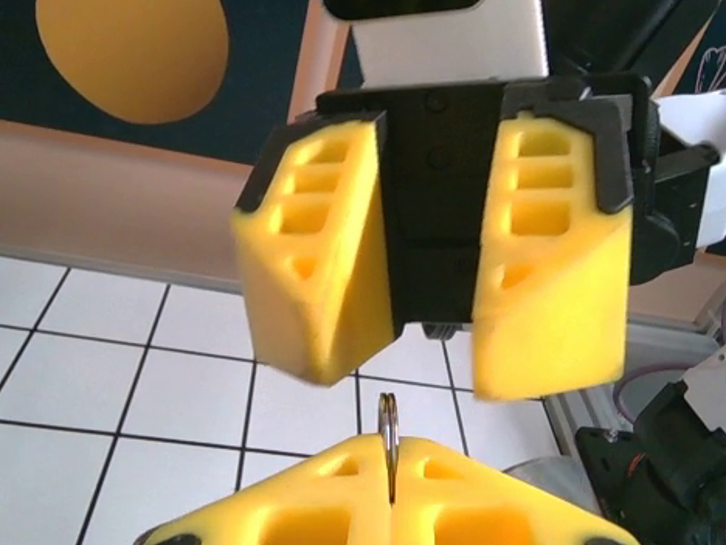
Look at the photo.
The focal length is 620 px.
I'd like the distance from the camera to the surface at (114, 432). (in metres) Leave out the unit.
0.499
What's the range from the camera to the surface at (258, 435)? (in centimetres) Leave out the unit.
53.0
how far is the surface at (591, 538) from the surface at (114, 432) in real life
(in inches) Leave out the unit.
19.6
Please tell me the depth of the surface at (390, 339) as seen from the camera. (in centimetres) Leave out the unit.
16.1
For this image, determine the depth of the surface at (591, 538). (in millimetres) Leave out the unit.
65
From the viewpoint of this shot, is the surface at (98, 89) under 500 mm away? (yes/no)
No.
